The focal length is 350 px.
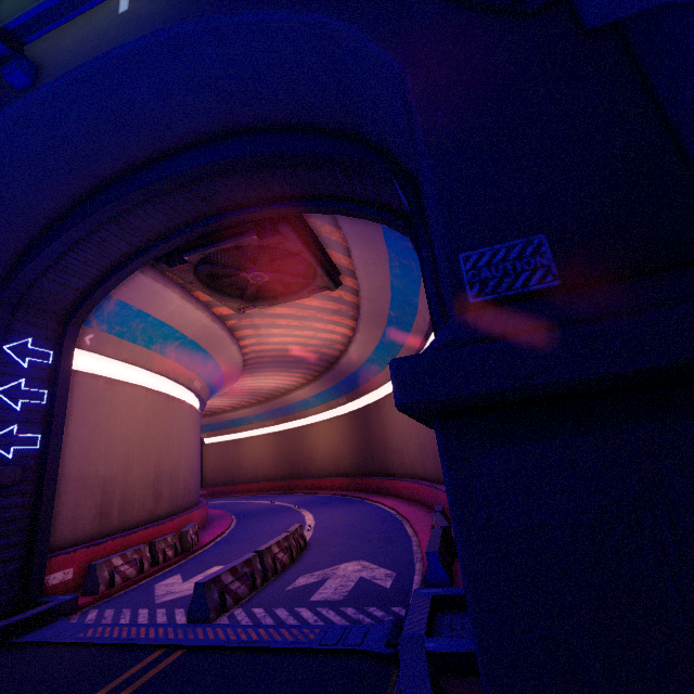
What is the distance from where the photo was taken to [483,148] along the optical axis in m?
4.20

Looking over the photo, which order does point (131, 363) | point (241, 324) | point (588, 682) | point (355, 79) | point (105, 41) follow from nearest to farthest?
1. point (588, 682)
2. point (355, 79)
3. point (105, 41)
4. point (131, 363)
5. point (241, 324)

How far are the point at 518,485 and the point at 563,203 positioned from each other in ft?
9.78

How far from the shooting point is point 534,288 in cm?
361

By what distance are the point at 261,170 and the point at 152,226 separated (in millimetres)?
4616

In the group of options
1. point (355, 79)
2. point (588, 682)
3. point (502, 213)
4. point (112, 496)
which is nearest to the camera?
point (588, 682)

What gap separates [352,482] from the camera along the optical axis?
3334cm

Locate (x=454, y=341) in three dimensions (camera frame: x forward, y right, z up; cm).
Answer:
(334, 104, 6)

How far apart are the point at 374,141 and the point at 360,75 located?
5.04 feet

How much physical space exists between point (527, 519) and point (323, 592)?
27.9 ft

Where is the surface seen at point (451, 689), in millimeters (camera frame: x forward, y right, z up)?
(4695, 1416, -4629)

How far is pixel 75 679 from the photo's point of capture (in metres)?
6.42

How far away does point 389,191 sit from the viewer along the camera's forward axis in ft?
29.2

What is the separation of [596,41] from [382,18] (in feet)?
9.89

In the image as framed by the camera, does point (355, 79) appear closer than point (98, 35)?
Yes

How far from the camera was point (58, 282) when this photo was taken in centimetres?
1175

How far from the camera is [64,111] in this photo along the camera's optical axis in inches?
333

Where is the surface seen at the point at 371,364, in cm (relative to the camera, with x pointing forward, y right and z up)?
(2770, 195, -143)

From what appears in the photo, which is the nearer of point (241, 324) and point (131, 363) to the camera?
point (131, 363)

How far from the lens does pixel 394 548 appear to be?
41.4ft

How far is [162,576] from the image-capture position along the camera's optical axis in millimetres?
12547

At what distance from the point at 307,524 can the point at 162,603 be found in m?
10.5
